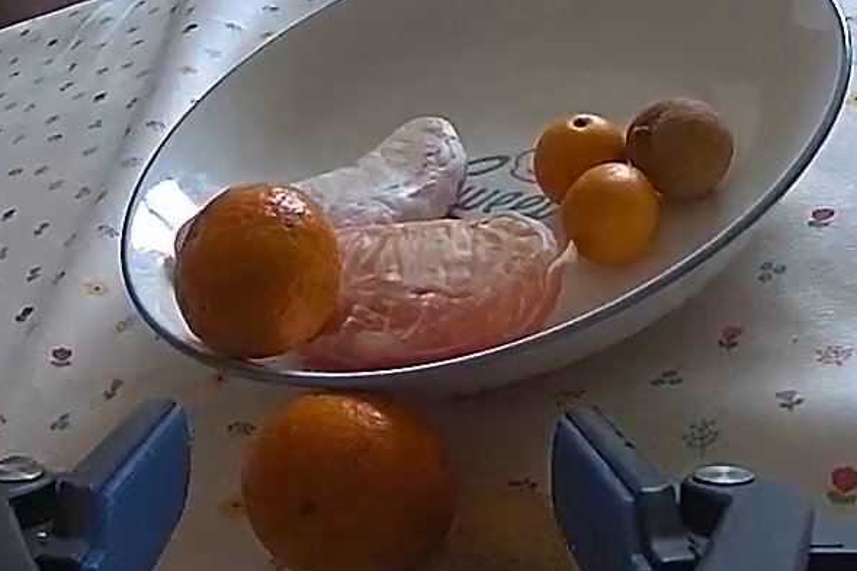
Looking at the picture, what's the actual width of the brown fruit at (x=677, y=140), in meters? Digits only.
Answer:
0.024
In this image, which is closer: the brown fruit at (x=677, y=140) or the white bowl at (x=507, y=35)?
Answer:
brown fruit
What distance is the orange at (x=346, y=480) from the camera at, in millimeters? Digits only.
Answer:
203
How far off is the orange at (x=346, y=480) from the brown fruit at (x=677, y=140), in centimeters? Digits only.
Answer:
12.0
